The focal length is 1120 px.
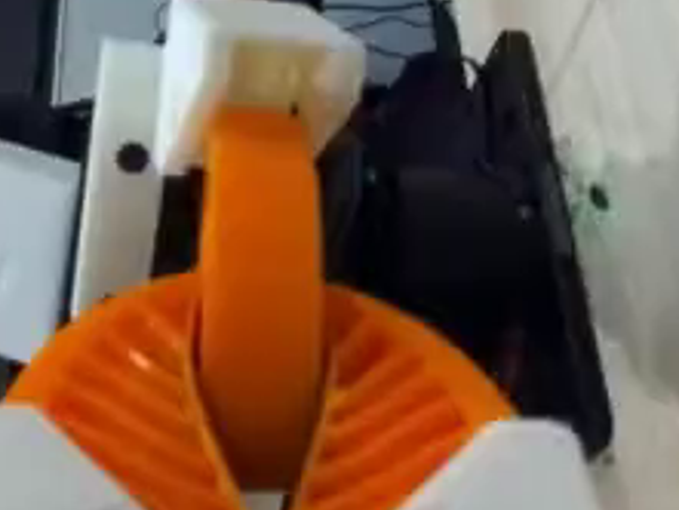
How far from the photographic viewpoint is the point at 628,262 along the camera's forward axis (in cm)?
41.8

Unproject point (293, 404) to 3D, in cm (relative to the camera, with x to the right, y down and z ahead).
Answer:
(-0.7, 2.3, 17.6)

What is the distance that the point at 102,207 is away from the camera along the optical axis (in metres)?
0.273

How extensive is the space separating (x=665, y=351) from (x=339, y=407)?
241mm

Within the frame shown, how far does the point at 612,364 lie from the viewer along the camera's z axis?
16.67 inches

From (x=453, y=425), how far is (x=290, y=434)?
25mm

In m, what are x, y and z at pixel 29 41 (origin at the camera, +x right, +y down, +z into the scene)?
(-0.537, -0.370, 1.900)

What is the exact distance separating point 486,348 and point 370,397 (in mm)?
306

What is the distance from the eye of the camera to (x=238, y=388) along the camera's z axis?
0.577 feet

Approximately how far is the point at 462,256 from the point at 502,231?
0.075 ft

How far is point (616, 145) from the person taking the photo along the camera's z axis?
432 mm

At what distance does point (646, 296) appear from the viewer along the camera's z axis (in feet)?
1.320

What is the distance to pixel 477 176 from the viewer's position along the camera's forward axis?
0.487 meters

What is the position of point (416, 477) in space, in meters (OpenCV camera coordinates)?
(0.011, 0.032, 0.164)

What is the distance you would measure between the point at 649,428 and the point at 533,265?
90mm

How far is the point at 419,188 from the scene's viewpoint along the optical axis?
1.475 ft

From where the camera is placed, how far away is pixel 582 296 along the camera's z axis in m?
0.449
